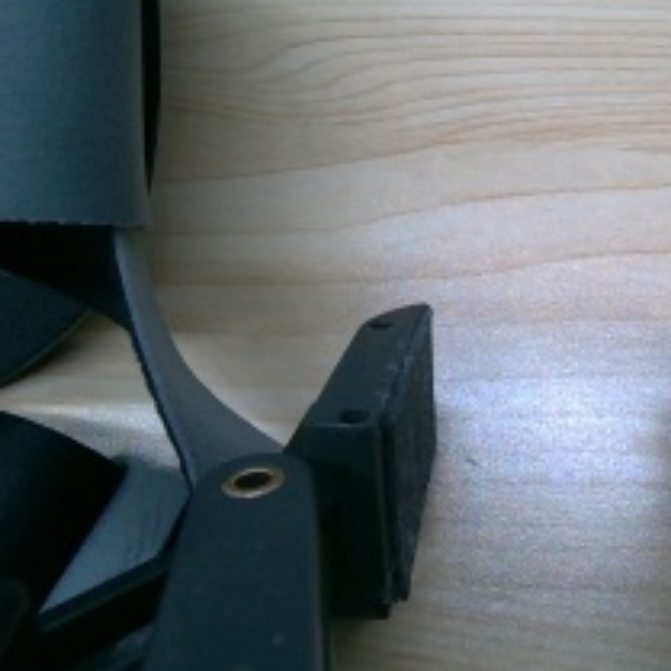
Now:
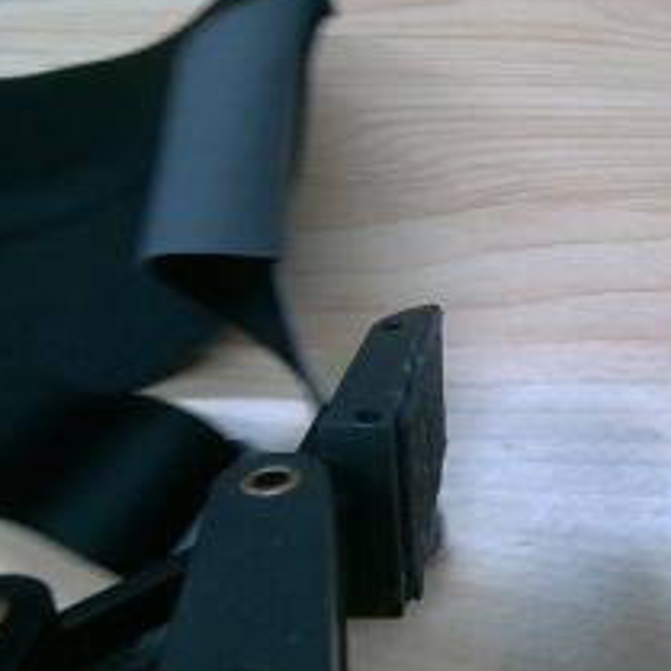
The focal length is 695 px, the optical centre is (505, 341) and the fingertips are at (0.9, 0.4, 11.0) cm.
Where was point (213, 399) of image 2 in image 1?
[90, 404]
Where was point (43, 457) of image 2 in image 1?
out of view
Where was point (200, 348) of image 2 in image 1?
[65, 337]
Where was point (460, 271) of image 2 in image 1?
[413, 229]
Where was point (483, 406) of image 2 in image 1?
[449, 396]
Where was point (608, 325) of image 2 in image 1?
[600, 298]
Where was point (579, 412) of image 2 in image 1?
[565, 403]
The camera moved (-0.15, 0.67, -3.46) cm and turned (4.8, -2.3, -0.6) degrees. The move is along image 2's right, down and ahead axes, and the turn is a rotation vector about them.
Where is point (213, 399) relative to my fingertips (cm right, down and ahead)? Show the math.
Match in image 1: (90, 404)
Lens distortion: small
Without the rotation = (90, 404) rotated by (-4.8, 2.3, 0.6) degrees = (122, 457)
Parallax in x = 122 - 213 = -91 px
Pixels from centre = 122 - 505 = -383 px
Depth = (focal length * move right - pixels from centre * move ahead) / parallax = (695 * (-0.15) - (-383) * (-3.46)) / (-91) = (-104.25 - 1325.18) / (-91) = -1429.43 / (-91) = 15.7 cm
Right of the camera = (x - centre x) * depth / focal length = (213 - 505) * 15.7 / 695 = -6.6 cm
Down from the camera = (y - centre y) * depth / focal length = (399 - 341) * 15.7 / 695 = 1.3 cm
Offset = (right, down, depth) - fingertips = (-6.6, 1.3, 15.7) - (0.9, 0.4, 11.0) = (-7.5, 0.9, 4.7) cm
Between the fingers? no
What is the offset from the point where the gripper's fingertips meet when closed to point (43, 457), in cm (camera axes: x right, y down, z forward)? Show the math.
Match in image 1: out of view, so can't triangulate
Depth by eye: about 13.8 cm
Right of the camera = (x - centre x) * depth / focal length = (43 - 505) * 13.8 / 695 = -9.2 cm
Down from the camera = (y - centre y) * depth / focal length = (457 - 341) * 13.8 / 695 = 2.3 cm
Offset = (right, down, depth) - fingertips = (-9.2, 2.3, 13.8) - (0.9, 0.4, 11.0) = (-10.1, 1.9, 2.8) cm
Between the fingers? no
